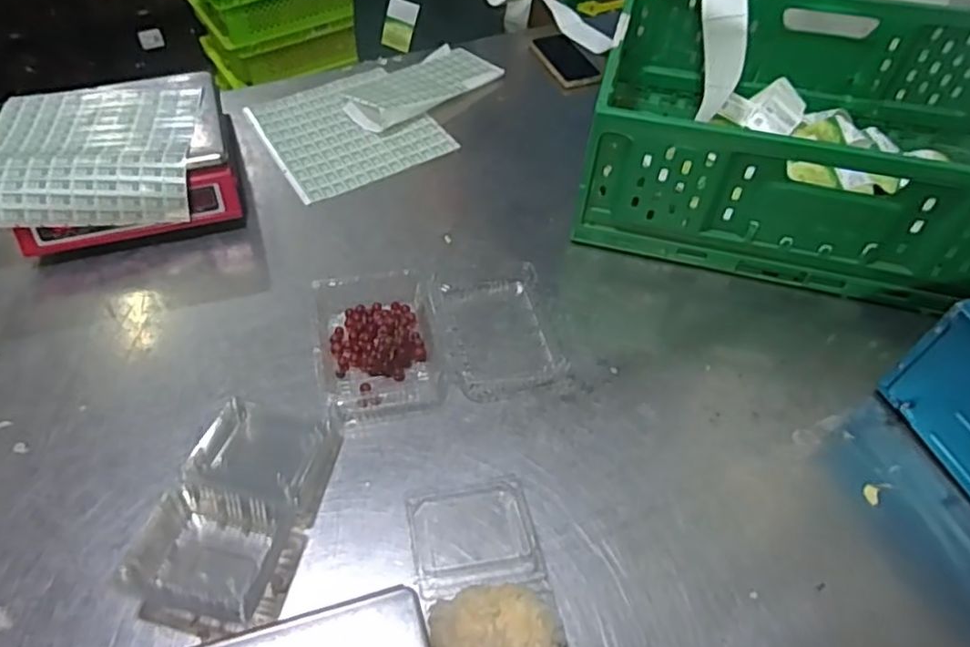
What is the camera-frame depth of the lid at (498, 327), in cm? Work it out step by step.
Opposite edges: (480, 282), (511, 395)
Actual size across the view ≈ 15.0 cm
Size in the image = √((511 - 480)² + (395 - 282)²) = 117 px
Focal length ≈ 650 px
Depth = focal length × actual size / size in the image = 650 × 15.0 / 117 = 83.3 cm
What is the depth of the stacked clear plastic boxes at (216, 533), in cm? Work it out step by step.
Opposite edges: (269, 409), (185, 631)
Actual size across the view ≈ 24.5 cm
Size in the image = √((269 - 185)² + (631 - 409)²) = 237 px
Depth = focal length × actual size / size in the image = 650 × 24.5 / 237 = 67.2 cm
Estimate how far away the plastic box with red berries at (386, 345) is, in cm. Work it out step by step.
Opposite edges: (378, 273), (378, 416)
Actual size across the view ≈ 18.0 cm
Size in the image = 416 - 273 = 143 px
Depth = focal length × actual size / size in the image = 650 × 18.0 / 143 = 81.8 cm
